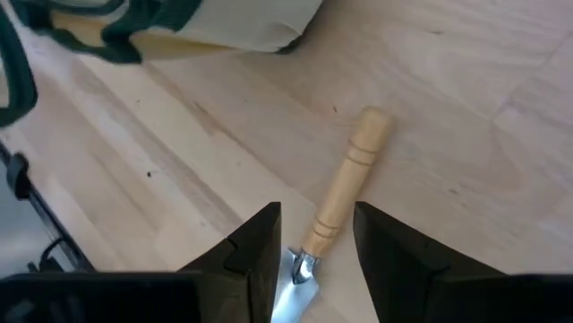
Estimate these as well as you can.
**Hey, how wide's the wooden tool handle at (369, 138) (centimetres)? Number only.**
1.5

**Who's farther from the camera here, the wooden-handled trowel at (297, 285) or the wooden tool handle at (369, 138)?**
wooden-handled trowel

